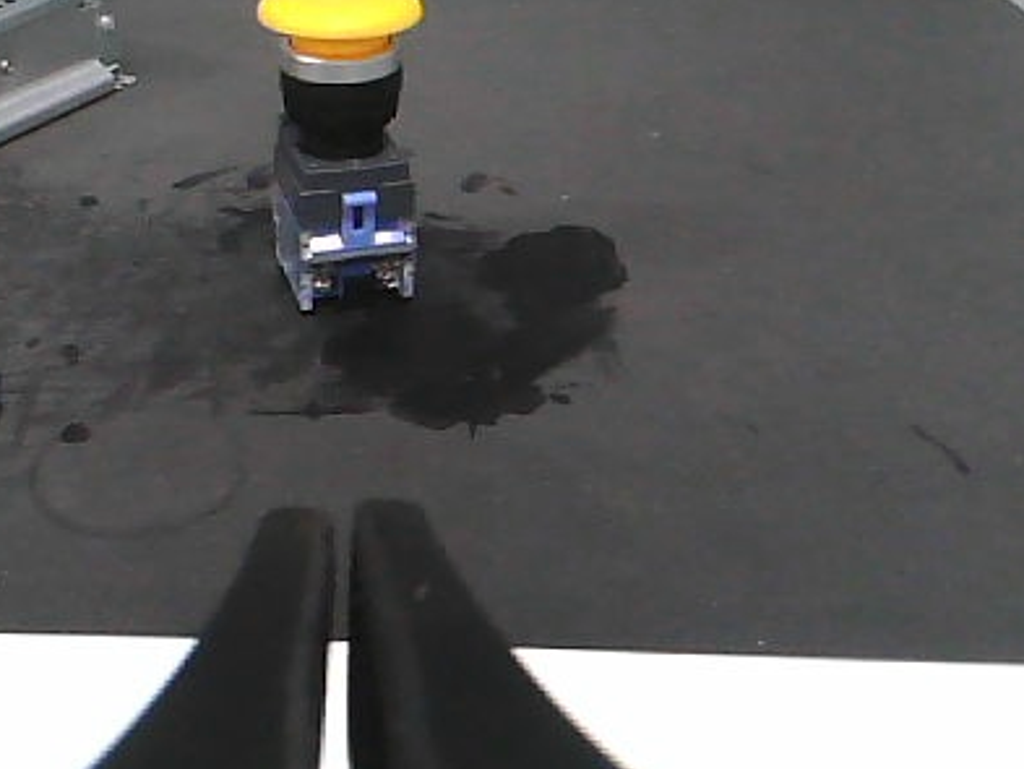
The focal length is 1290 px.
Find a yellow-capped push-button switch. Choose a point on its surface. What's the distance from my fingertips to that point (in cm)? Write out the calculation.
Where the fingertips would meet: at (337, 600), depth ≈ 12.0 cm
Yellow-capped push-button switch: at (332, 14), depth ≈ 29.9 cm
Ahead = object depth - fingertip depth = 29.9 - 12.0 = 17.9 cm
Right of the fingertips ≈ -0.1 cm
Down from the fingertips ≈ -9.2 cm
Straight-line distance = √(ahead² + right² + down²) = √(17.9² + (-0.1)² + (-9.2)²) = 20.1 cm
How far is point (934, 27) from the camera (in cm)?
52.3
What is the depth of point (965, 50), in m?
0.497
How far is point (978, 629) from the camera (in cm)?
22.7
